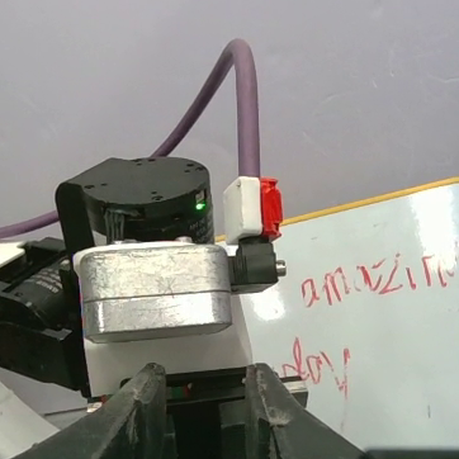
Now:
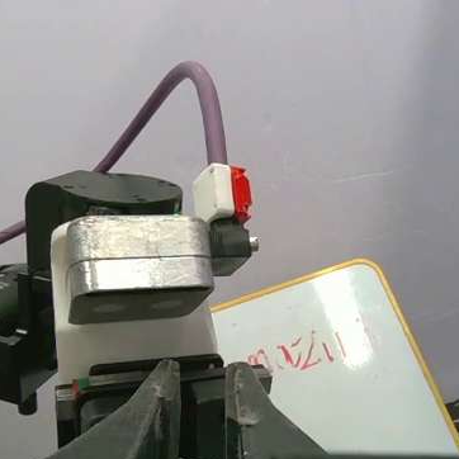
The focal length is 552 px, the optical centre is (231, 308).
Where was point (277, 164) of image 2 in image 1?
[382, 57]
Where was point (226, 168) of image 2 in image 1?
moved
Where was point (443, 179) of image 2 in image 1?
out of view
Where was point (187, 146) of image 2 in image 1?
[281, 31]
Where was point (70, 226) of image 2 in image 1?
moved
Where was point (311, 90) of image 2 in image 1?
out of view
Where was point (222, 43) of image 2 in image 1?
out of view
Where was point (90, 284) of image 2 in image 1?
moved
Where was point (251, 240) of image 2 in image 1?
moved
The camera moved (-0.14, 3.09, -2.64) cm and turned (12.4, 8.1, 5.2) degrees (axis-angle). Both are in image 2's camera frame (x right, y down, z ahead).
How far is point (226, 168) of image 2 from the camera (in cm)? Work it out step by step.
In image 1: it moved, so can't triangulate
Estimated depth ≈ 18.6 cm
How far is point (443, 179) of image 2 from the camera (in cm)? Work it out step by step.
In image 1: out of view, so can't triangulate
Estimated depth ≈ 69.8 cm
